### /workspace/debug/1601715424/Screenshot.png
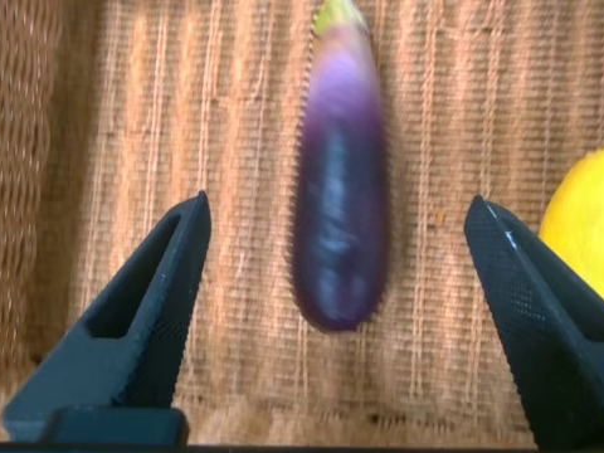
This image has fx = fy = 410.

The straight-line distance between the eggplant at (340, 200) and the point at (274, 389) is 0.101 m.
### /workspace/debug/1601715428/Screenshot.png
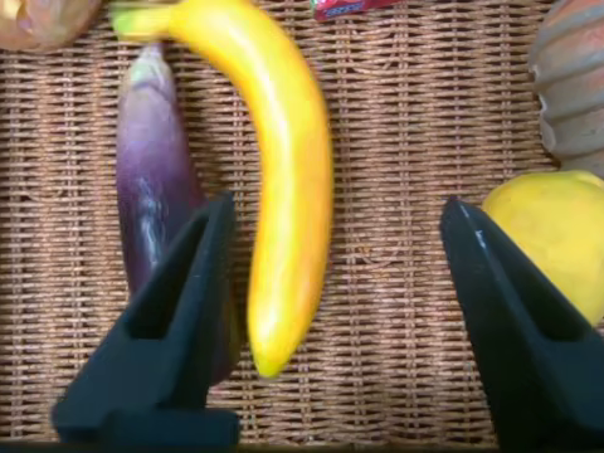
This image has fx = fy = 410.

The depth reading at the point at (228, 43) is 0.176 m.
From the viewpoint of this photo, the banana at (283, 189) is 0.170 m away.
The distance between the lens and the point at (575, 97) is 0.184 m.
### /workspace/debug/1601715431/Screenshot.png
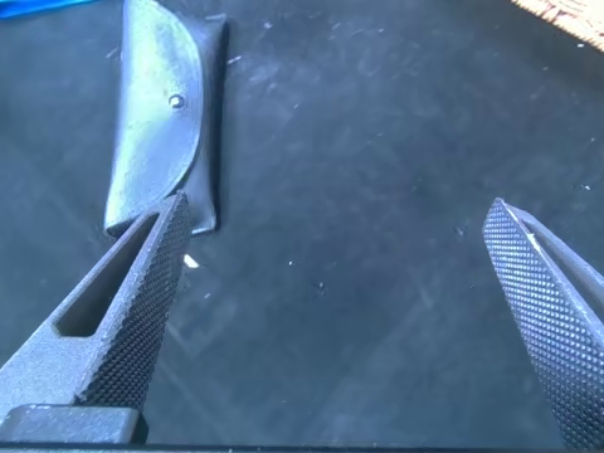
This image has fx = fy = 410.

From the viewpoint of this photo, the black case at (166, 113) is 0.271 m away.
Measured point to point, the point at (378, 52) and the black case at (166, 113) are 0.148 m apart.
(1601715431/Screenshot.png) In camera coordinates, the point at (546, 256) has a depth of 0.098 m.
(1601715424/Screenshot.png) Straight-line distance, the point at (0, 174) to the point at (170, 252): 0.147 m.
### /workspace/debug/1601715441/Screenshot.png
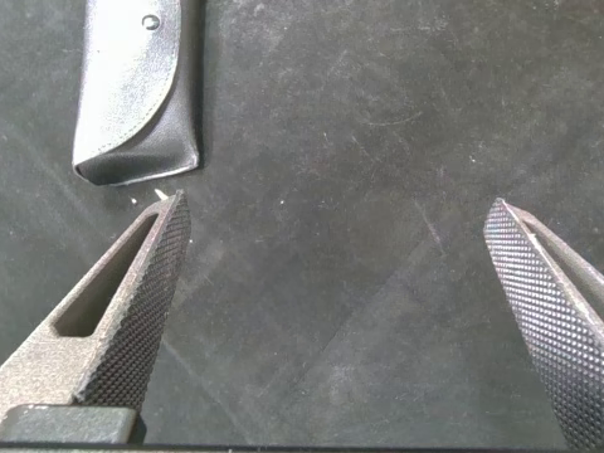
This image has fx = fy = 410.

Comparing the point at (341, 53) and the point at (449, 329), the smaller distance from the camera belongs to the point at (449, 329).
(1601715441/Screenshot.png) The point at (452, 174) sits 0.219 m from the camera.
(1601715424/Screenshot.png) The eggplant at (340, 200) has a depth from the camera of 0.173 m.
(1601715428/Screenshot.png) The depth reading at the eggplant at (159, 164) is 0.168 m.
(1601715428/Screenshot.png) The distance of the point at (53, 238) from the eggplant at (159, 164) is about 0.087 m.
